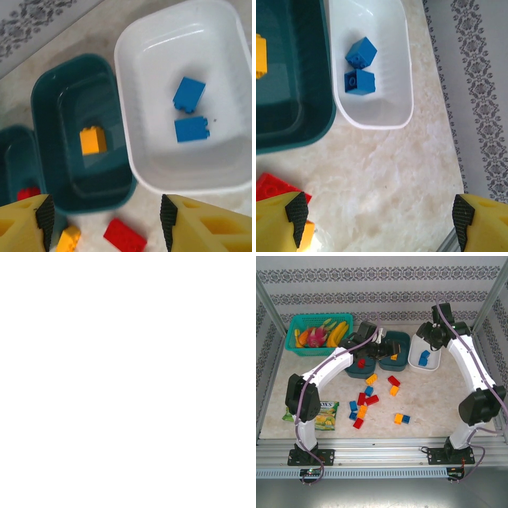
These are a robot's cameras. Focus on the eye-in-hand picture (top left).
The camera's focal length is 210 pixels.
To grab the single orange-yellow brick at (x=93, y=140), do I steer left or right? The side of the gripper that the single orange-yellow brick at (x=93, y=140) is on is the left.
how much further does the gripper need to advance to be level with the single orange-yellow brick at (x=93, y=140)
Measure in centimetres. The forward offset of the single orange-yellow brick at (x=93, y=140) from the gripper's fingertips along the tool axis is 24.0 cm.
